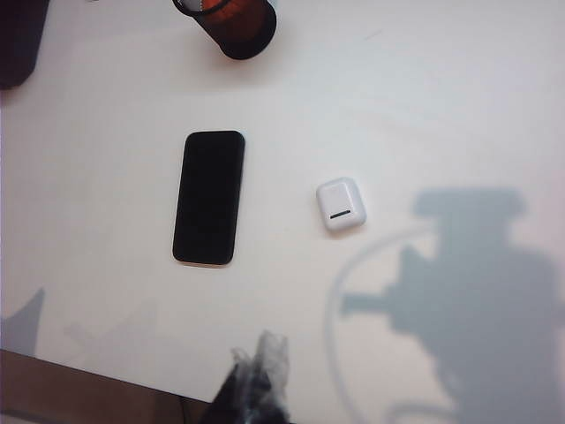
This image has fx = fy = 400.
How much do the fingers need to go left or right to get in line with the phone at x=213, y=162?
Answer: Centering the tool tip on the phone at x=213, y=162 calls for a sideways translation of 9 centimeters left.
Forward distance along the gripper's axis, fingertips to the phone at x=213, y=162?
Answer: The remaining forward travel before the fingers are even with the phone at x=213, y=162 is 39 centimeters.
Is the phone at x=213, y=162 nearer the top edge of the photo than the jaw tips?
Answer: Yes.
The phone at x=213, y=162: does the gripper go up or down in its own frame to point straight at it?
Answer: In the gripper's own frame, the vertical direction toward the phone at x=213, y=162 is down.
